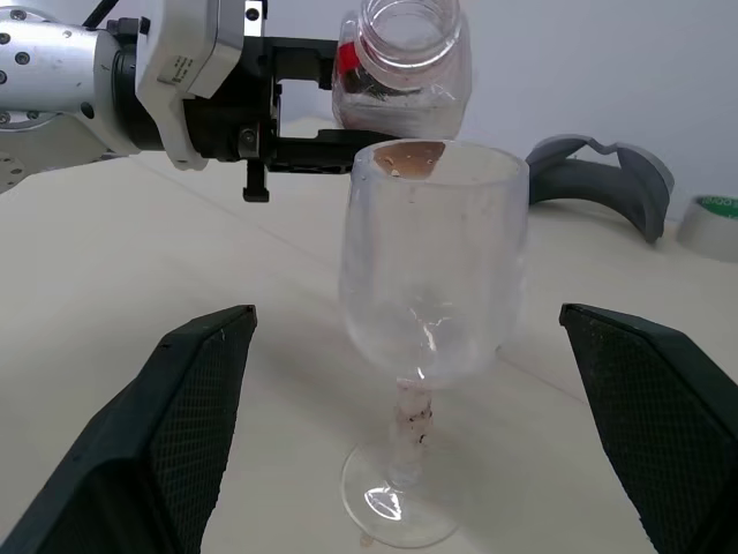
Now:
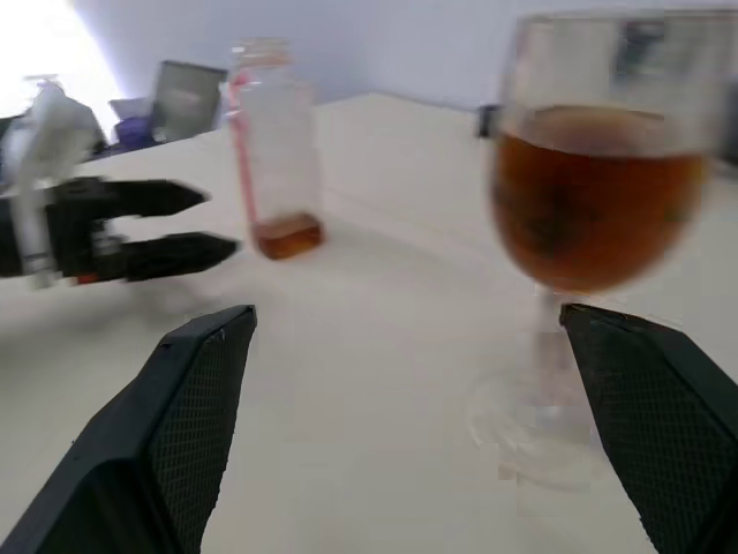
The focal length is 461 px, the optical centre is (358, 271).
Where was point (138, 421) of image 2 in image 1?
on the gripper
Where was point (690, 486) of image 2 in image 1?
on the gripper
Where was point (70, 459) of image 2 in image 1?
on the gripper
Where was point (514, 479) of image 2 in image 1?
[371, 545]
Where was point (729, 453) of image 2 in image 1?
on the gripper
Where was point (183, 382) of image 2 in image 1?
on the gripper
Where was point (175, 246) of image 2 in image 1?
moved
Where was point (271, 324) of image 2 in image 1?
hidden
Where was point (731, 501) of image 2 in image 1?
on the gripper
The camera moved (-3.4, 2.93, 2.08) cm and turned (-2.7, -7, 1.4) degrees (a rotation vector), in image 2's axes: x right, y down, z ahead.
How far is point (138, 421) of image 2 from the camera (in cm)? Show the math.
In image 1: it moves with the camera, so can't triangulate
Depth ≈ 6.0 cm
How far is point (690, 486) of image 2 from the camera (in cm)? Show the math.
In image 1: it moves with the camera, so can't triangulate
Depth ≈ 6.3 cm
